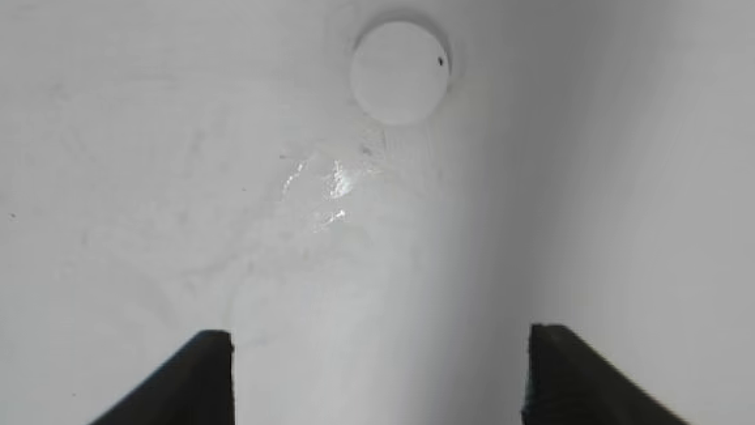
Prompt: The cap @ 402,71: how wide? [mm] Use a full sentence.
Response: The width of the cap @ 402,71 is 41 mm.

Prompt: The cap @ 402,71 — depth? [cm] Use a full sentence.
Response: The range from the camera to the cap @ 402,71 is 25.3 cm.

